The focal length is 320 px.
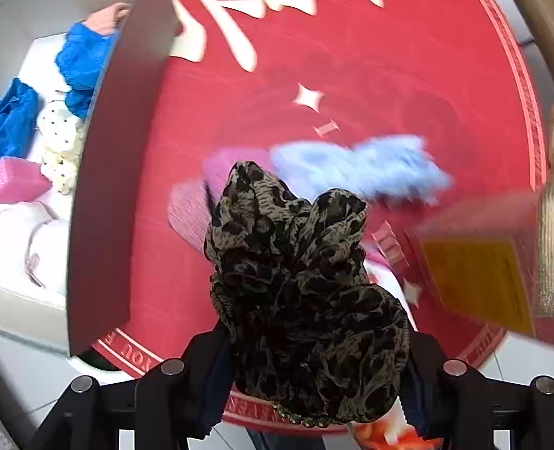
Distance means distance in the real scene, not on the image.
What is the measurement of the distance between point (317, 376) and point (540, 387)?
6.4 cm

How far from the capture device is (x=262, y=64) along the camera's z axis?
27.4cm

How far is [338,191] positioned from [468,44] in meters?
0.355

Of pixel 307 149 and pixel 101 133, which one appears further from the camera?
pixel 307 149

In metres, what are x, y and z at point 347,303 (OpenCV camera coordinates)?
(0.020, 0.023, 0.088)

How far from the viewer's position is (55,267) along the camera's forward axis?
19.2 cm

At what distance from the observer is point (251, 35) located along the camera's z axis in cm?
27.6

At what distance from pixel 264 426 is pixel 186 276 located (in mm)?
149

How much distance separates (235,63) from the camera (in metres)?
0.273

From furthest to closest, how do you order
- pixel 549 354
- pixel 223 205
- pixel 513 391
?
pixel 549 354
pixel 223 205
pixel 513 391

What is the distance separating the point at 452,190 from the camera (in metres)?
0.273

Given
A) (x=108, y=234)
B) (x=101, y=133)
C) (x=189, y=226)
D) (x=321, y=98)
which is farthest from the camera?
(x=321, y=98)

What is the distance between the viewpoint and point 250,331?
0.313 feet

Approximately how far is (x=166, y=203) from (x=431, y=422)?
9.68 inches

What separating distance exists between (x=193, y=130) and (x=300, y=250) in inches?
8.32

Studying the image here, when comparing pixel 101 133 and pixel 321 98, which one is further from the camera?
pixel 321 98

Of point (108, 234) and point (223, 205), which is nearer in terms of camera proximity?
point (223, 205)

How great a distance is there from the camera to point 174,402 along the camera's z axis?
68 mm

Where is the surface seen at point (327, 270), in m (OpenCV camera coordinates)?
(0.014, 0.013, 0.088)

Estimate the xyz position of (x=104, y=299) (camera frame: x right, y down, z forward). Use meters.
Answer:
(-0.122, 0.051, 0.197)

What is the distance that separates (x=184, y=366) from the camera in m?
0.078

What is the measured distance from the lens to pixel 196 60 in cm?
27.1

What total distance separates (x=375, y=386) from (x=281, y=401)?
33mm
